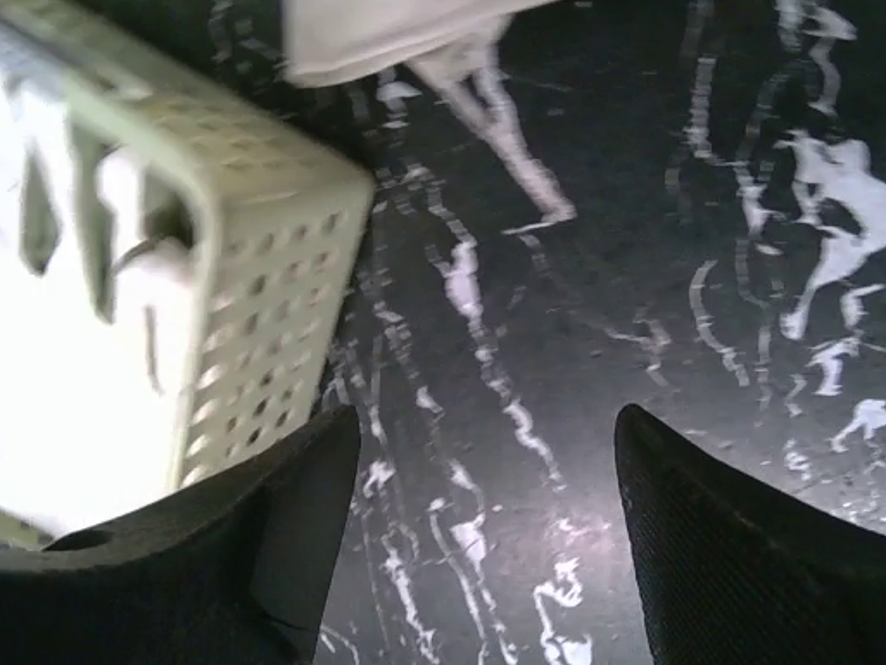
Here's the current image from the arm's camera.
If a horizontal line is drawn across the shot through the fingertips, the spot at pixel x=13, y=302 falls above it.
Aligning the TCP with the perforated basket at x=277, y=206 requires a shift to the left.
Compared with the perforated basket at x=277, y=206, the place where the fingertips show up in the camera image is lower.
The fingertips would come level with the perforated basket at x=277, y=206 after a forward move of 2.9 in.
